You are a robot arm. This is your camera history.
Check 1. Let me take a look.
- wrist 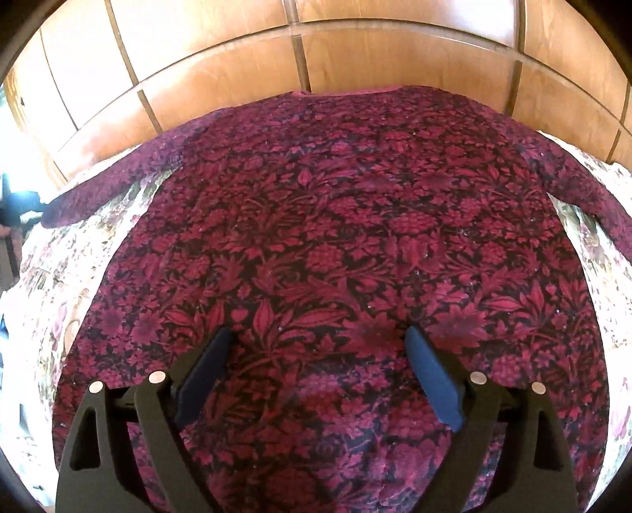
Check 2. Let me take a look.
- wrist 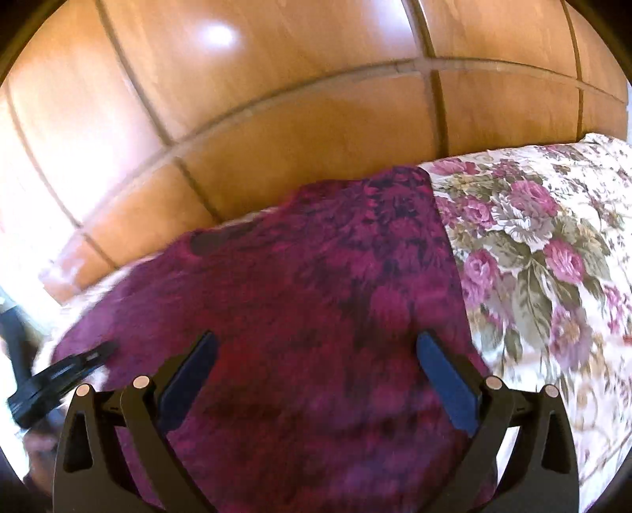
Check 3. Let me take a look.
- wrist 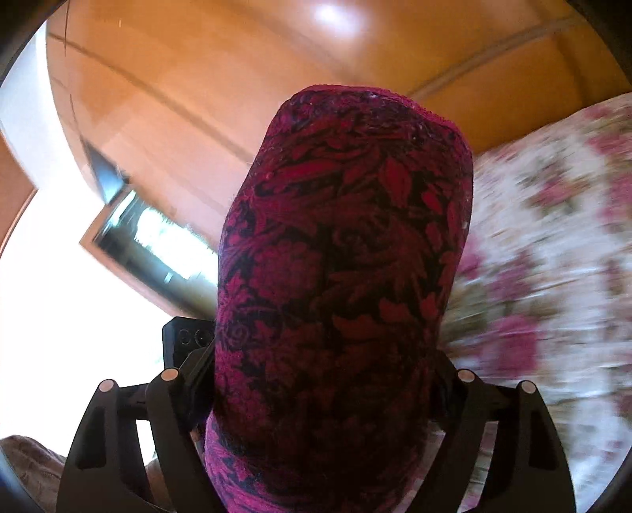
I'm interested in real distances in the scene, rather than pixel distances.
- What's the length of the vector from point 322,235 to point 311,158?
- 28 mm.
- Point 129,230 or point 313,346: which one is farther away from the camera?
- Point 129,230.
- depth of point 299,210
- 74 mm.
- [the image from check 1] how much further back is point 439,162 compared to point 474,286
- 60 mm.
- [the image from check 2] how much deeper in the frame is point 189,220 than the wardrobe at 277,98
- 116 mm.
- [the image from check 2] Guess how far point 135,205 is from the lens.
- 348 mm.
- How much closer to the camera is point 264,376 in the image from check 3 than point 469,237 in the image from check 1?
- 54 mm.
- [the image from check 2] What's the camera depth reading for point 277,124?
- 292 mm.
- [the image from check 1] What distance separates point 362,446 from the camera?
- 74 mm.
